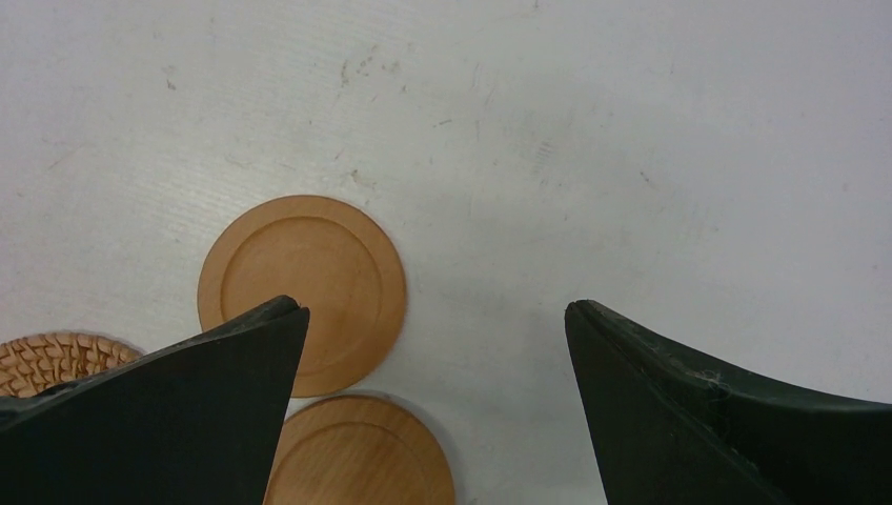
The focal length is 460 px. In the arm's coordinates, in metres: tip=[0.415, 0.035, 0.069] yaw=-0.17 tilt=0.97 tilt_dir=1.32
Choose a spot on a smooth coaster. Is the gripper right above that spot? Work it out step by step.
Smooth coaster: pixel (305, 249)
Where the gripper would land: (419, 303)
Offset right in the image ≈ -0.052 m
Offset up in the image ≈ 0.024 m
Image right, in the arm's axes = (cos(yaw), sin(yaw)) = (cos(-0.17), sin(-0.17)) = (0.986, -0.169)
Image up, in the arm's axes = (-sin(yaw), cos(yaw)) = (0.169, 0.986)
Move = offset right * image right + offset up * image up = -0.052 * (0.986, -0.169) + 0.024 * (0.169, 0.986) = (-0.047, 0.032) m
Target = tip + move = (0.415, 0.035) + (-0.047, 0.032) = (0.368, 0.067) m
Length of the move = sqrt((-0.047)^2 + 0.032^2) = 0.057 m
Lined up (within 0.02 m)? 0.057 >= 0.02, so no
